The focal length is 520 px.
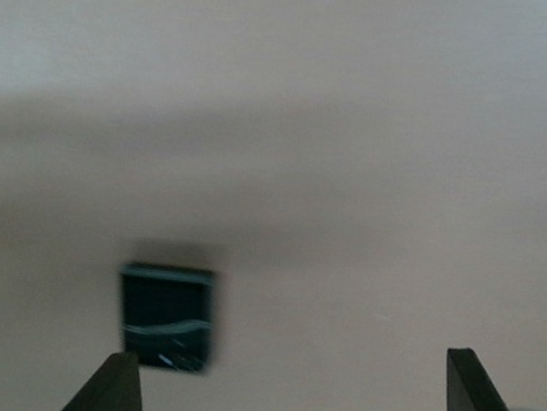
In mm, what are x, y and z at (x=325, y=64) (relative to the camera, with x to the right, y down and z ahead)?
(36, -99, 357)

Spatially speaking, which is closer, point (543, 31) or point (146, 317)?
point (543, 31)

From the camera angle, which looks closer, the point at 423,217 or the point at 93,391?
the point at 93,391

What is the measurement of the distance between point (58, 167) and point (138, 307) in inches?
4.94

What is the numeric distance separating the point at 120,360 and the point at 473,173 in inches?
11.10

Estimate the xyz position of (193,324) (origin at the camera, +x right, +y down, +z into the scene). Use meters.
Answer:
(-0.060, 0.090, 0.412)

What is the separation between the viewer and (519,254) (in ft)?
1.189

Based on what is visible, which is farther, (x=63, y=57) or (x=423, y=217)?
(x=63, y=57)

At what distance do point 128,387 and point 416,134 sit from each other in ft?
0.880

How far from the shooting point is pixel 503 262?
0.366 m

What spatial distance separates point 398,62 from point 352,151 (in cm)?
7.0

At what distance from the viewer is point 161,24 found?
1.228ft

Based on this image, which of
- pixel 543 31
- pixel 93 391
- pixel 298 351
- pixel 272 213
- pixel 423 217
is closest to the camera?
pixel 93 391

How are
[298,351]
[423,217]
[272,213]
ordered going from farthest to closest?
[298,351] > [272,213] > [423,217]

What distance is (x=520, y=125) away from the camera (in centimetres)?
33.9

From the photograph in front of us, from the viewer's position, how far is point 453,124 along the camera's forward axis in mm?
349

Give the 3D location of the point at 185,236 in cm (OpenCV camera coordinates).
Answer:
(-6.7, 2.3, 41.5)

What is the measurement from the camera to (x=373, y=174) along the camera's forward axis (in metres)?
0.370

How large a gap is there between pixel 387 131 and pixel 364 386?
203 millimetres

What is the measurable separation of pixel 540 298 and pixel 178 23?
1.080 ft

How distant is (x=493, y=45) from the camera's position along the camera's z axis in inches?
12.98

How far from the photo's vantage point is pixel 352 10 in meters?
0.344

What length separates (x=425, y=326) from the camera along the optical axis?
39.2cm
